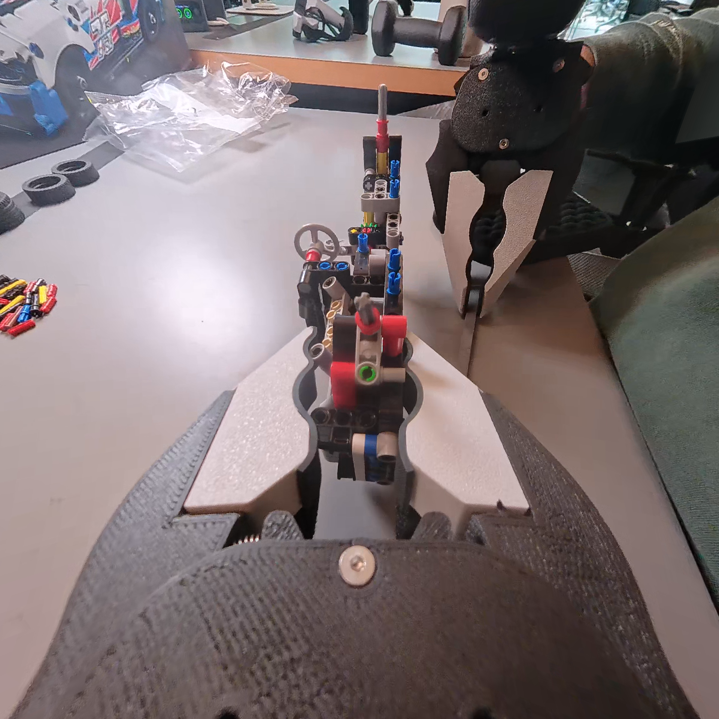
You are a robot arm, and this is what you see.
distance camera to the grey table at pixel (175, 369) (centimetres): 21
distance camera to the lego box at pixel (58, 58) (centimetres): 38
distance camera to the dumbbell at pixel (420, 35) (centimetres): 50
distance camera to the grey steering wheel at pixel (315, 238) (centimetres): 16
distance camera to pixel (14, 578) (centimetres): 14
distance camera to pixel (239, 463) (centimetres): 7
